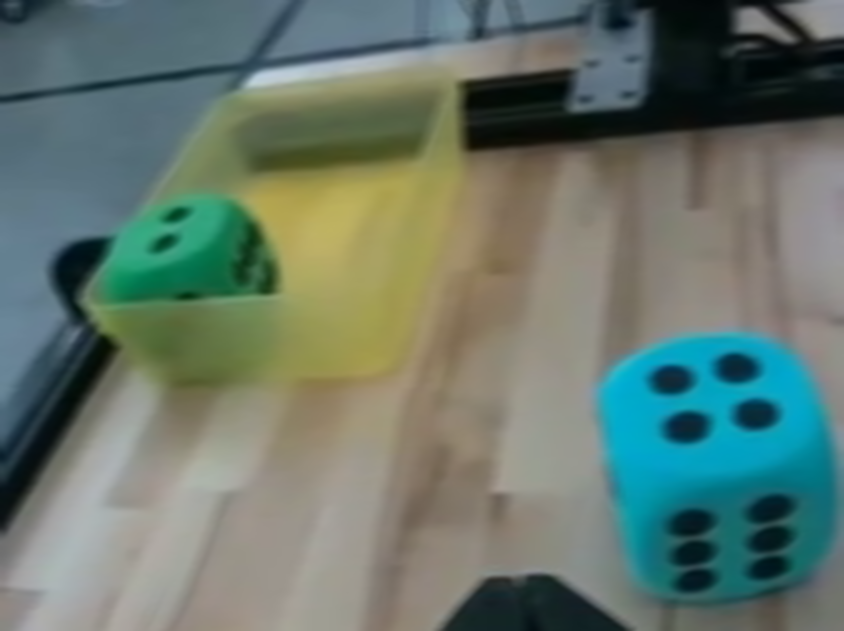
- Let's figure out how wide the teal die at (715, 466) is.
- Probably around 80 mm.
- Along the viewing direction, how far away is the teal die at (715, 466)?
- That's 318 mm.
